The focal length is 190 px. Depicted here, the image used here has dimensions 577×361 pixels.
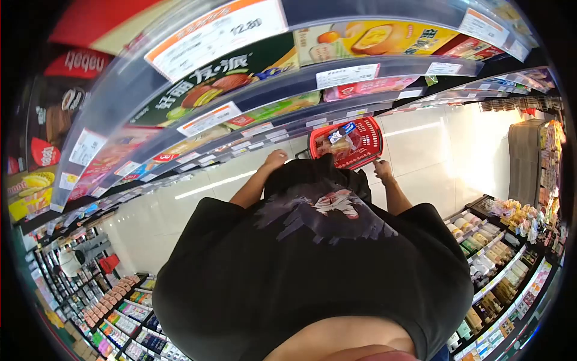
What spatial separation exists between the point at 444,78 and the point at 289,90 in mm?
512

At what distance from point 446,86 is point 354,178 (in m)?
0.437

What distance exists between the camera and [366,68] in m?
0.222

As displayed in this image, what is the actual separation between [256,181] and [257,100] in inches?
11.42

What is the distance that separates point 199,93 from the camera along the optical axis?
0.633 feet

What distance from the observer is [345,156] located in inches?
49.82

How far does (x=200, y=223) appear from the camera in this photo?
12.17 inches

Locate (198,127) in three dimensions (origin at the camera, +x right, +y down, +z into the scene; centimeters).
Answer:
(-15.7, -9.5, 27.7)

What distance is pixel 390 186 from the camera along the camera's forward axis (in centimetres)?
53.9

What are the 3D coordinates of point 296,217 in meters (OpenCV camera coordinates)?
(0.009, 0.047, 0.255)

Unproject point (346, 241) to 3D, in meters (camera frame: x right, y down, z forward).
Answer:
(0.070, 0.072, 0.215)

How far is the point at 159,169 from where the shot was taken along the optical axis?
0.575m

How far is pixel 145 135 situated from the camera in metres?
0.237

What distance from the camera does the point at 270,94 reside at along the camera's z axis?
0.858ft

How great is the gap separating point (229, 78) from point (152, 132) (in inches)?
6.74

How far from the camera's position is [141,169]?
1.686 feet
